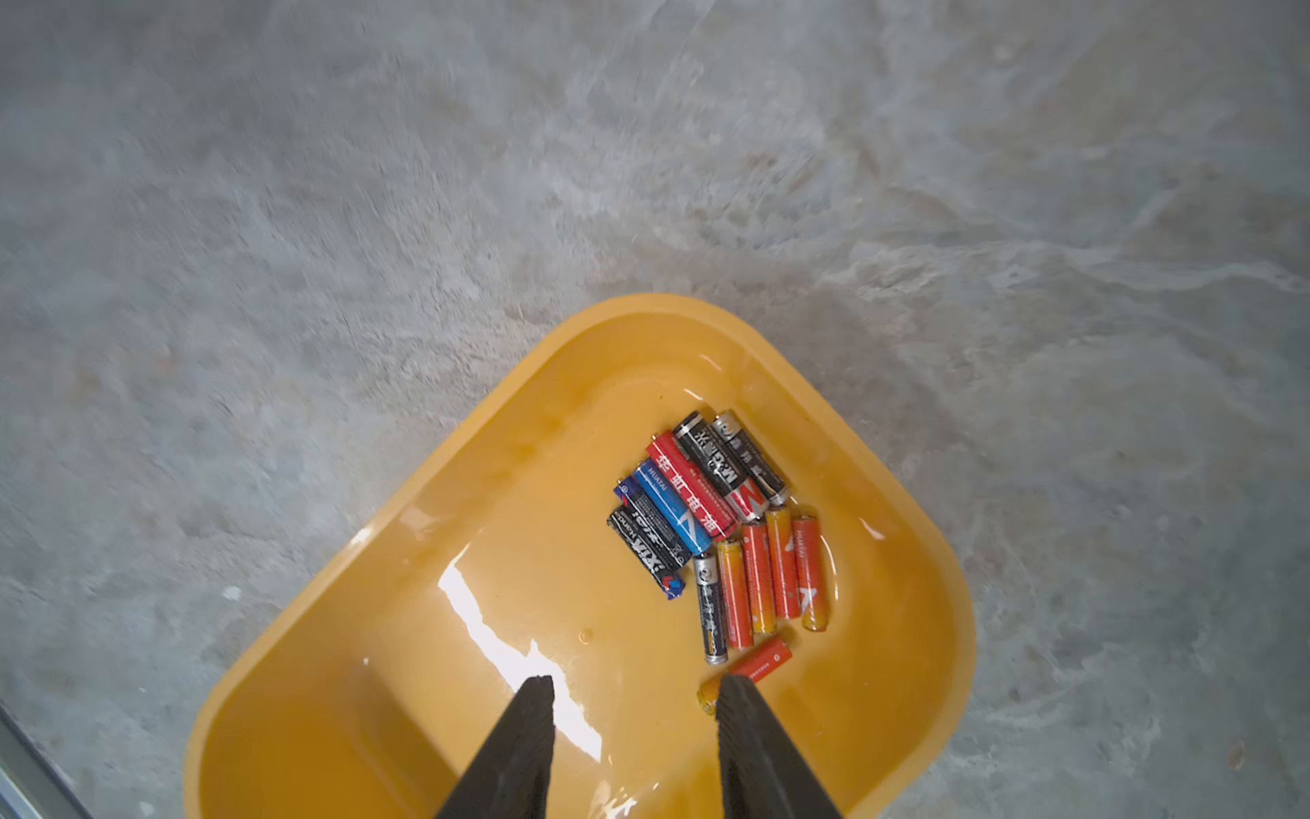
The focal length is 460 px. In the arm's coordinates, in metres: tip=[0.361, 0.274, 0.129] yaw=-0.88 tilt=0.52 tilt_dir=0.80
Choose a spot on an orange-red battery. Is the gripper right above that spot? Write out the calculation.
Orange-red battery: pixel (812, 590)
Going straight down, the gripper lands at: (654, 571)
Error right in the picture ≈ 0.066 m
Error up in the picture ≈ -0.005 m
Picture right, in the arm's axes = (cos(yaw), sin(yaw)) = (cos(-0.88), sin(-0.88)) = (0.637, -0.771)
Picture up, in the arm's axes = (-sin(yaw), cos(yaw)) = (0.771, 0.637)
Move = error right · picture right + error up · picture up = 0.066 · (0.637, -0.771) + (-0.005) · (0.771, 0.637) = (0.038, -0.054) m
New position = tip + move = (0.361, 0.274) + (0.038, -0.054) = (0.399, 0.220) m
Distance to move = √(0.038² + (-0.054)²) = 0.066 m
Lined up (within 0.02 m)? 0.066 ≥ 0.02, so no
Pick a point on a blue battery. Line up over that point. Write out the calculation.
Blue battery: pixel (662, 493)
Going straight down, the gripper lands at: (654, 571)
Error right in the picture ≈ 0.003 m
Error up in the picture ≈ 0.032 m
Picture right, in the arm's axes = (cos(yaw), sin(yaw)) = (cos(-0.88), sin(-0.88)) = (0.637, -0.771)
Picture up, in the arm's axes = (-sin(yaw), cos(yaw)) = (0.771, 0.637)
Move = error right · picture right + error up · picture up = 0.003 · (0.637, -0.771) + 0.032 · (0.771, 0.637) = (0.027, 0.018) m
New position = tip + move = (0.361, 0.274) + (0.027, 0.018) = (0.388, 0.292) m
Distance to move = √(0.027² + 0.018²) = 0.032 m
Already lined up (within 0.02 m)? 0.032 ≥ 0.02, so no
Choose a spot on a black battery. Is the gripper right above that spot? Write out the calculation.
Black battery: pixel (707, 561)
Going straight down, the gripper lands at: (654, 571)
Error right in the picture ≈ 0.023 m
Error up in the picture ≈ 0.004 m
Picture right, in the arm's axes = (cos(yaw), sin(yaw)) = (cos(-0.88), sin(-0.88)) = (0.637, -0.771)
Picture up, in the arm's axes = (-sin(yaw), cos(yaw)) = (0.771, 0.637)
Move = error right · picture right + error up · picture up = 0.023 · (0.637, -0.771) + 0.004 · (0.771, 0.637) = (0.018, -0.015) m
New position = tip + move = (0.361, 0.274) + (0.018, -0.015) = (0.379, 0.259) m
Distance to move = √(0.018² + (-0.015)²) = 0.023 m
Lined up (within 0.02 m)? 0.023 ≥ 0.02, so no
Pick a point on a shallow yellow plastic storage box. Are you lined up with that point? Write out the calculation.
Shallow yellow plastic storage box: pixel (488, 587)
Going straight down, the gripper lands at: (654, 571)
Error right in the picture ≈ -0.077 m
Error up in the picture ≈ -0.010 m
Picture right, in the arm's axes = (cos(yaw), sin(yaw)) = (cos(-0.88), sin(-0.88)) = (0.637, -0.771)
Picture up, in the arm's axes = (-sin(yaw), cos(yaw)) = (0.771, 0.637)
Move = error right · picture right + error up · picture up = -0.077 · (0.637, -0.771) + (-0.010) · (0.771, 0.637) = (-0.057, 0.053) m
New position = tip + move = (0.361, 0.274) + (-0.057, 0.053) = (0.304, 0.327) m
Distance to move = √((-0.057)² + 0.053²) = 0.078 m
Lined up (within 0.02 m)? 0.078 ≥ 0.02, so no
